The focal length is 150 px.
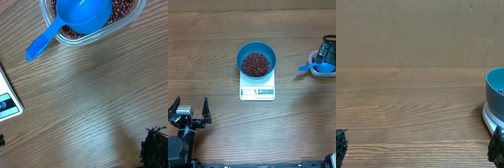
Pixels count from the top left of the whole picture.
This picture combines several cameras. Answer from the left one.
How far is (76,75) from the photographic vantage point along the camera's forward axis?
34.1 cm

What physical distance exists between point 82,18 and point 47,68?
145 millimetres

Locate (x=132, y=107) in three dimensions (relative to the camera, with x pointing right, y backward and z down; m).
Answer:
(0.111, -0.361, 0.055)

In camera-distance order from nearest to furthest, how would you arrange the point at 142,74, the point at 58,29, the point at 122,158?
the point at 58,29 < the point at 142,74 < the point at 122,158

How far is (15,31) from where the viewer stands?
31.5 centimetres

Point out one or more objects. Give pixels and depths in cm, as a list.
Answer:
- small blue scoop [81, 13]: 23.7 cm

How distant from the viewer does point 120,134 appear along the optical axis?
0.380 m

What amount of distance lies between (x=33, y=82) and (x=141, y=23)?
0.264m

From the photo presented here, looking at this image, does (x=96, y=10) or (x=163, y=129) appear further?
(x=163, y=129)

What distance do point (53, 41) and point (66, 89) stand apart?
11.0 centimetres

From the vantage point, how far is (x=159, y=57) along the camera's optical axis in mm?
329

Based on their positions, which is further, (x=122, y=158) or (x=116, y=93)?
(x=122, y=158)

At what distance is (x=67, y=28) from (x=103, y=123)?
0.774ft

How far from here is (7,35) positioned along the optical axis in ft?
1.039

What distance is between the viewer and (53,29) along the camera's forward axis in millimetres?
234

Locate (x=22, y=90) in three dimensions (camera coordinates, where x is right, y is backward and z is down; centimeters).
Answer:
(-14.5, -35.1, 1.5)

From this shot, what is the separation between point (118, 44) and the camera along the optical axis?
32.2 cm

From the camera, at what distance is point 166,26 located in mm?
313
